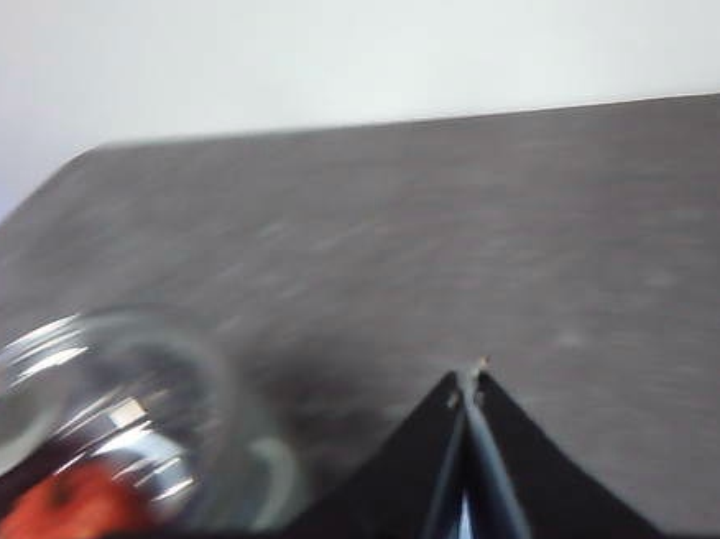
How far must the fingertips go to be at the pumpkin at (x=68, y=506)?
37.6 cm.
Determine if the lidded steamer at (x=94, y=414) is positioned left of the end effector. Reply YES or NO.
YES.
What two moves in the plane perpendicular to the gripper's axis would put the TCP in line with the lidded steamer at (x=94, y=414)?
Left 24.6 cm / down 21.0 cm.
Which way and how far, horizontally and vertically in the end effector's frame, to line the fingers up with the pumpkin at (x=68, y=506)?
Left 22.1 cm / down 21.2 cm.
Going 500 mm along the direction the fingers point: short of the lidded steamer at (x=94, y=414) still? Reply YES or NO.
NO.
